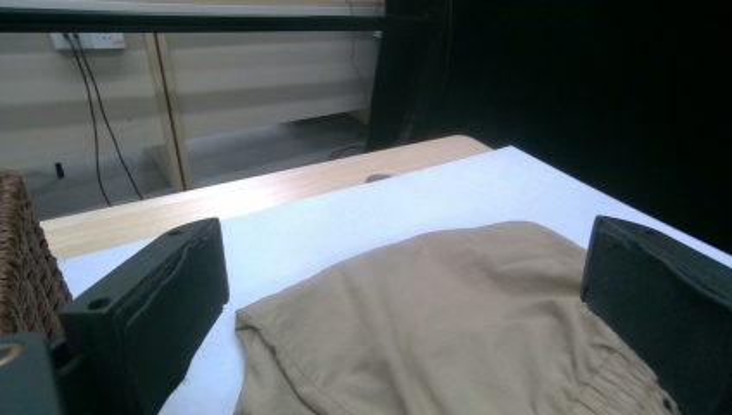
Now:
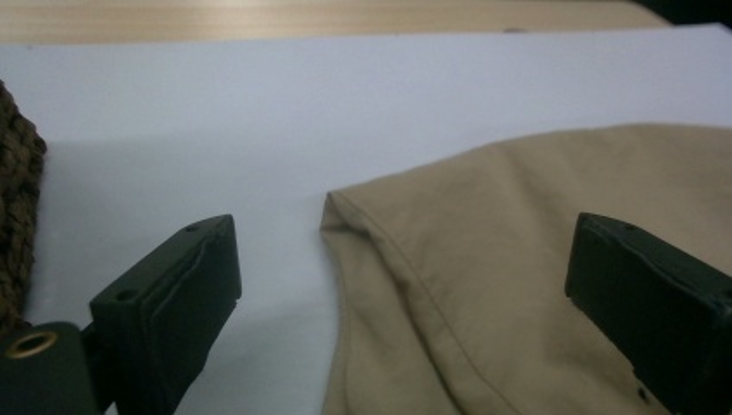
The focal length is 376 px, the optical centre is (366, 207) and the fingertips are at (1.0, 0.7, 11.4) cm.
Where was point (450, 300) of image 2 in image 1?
[298, 351]
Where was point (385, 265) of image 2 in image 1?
[263, 341]
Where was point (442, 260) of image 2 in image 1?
[295, 333]
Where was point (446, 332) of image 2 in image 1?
[294, 367]
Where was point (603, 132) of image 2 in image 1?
[402, 243]
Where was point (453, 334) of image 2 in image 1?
[297, 367]
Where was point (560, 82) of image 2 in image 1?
[393, 211]
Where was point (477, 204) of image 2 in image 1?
[319, 301]
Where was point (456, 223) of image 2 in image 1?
[306, 313]
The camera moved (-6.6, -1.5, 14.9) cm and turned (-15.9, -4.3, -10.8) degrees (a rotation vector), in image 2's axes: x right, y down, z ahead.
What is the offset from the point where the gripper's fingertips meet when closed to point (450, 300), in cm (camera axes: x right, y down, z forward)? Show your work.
Same point in image 1: (298, 351)
Lens distortion: small
Corrected for the turn = (298, 351) rotated by (15.9, 4.3, 10.8) degrees = (315, 228)
Parallax in x = 315 − 450 = -135 px
Pixels from centre = 315 − 366 = -51 px
Depth = (focal length × move right − pixels from centre × move ahead) / parallax = (376 × (-6.6) − (-51) × 14.9) / (-135) = (-2481.6 − (-759.9)) / (-135) = -1721.7 / (-135) = 12.8 cm
Right of the camera = (x − centre x) × depth / focal length = (450 − 366) × 12.8 / 376 = 2.9 cm
Down from the camera = (y − centre y) × depth / focal length = (300 − 207) × 12.8 / 376 = 3.2 cm
From the fingertips = (right, down, depth) − fingertips = (2.9, 3.2, 12.8) − (1.0, 0.7, 11.4) = (1.9, 2.5, 1.4) cm
Is that point where the fingertips would close? no
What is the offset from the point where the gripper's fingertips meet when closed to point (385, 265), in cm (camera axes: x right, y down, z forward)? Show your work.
Same point in image 1: (263, 341)
Lens distortion: small
Corrected for the turn = (263, 341) rotated by (15.9, 4.3, 10.8) degrees = (285, 213)
Parallax in x = 285 − 385 = -100 px
Pixels from centre = 285 − 366 = -81 px
Depth = (focal length × move right − pixels from centre × move ahead) / parallax = (376 × (-6.6) − (-81) × 14.9) / (-100) = (-2481.6 − (-1206.9)) / (-100) = -1274.7 / (-100) = 12.7 cm
Right of the camera = (x − centre x) × depth / focal length = (385 − 366) × 12.7 / 376 = 0.6 cm
Down from the camera = (y − centre y) × depth / focal length = (265 − 207) × 12.7 / 376 = 2.0 cm
From the fingertips = (right, down, depth) − fingertips = (0.6, 2.0, 12.7) − (1.0, 0.7, 11.4) = (-0.4, 1.3, 1.3) cm
Is that point where the fingertips would close? maybe
